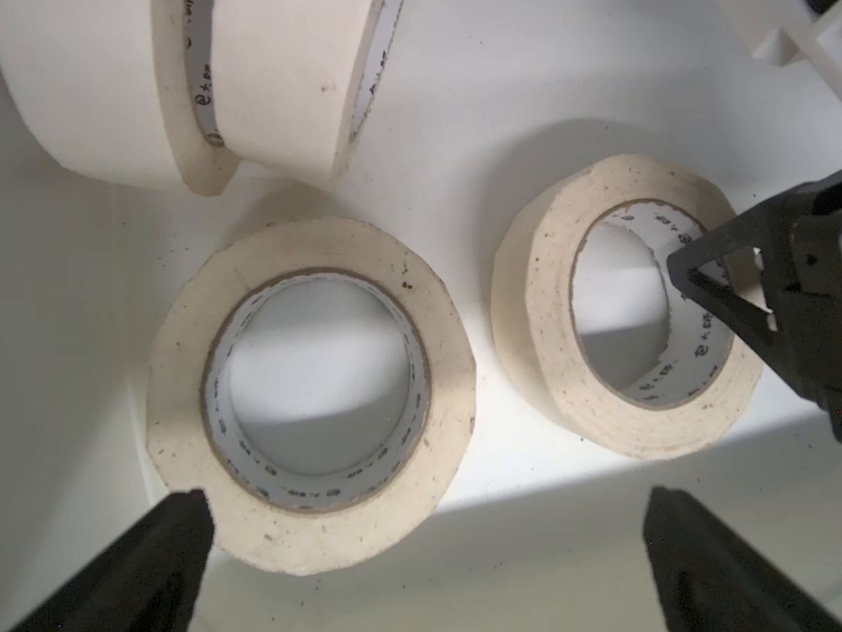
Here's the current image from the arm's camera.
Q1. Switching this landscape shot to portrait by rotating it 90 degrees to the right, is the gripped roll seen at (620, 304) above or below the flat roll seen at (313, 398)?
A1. Below.

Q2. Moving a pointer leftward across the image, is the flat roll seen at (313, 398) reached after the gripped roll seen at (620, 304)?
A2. Yes.

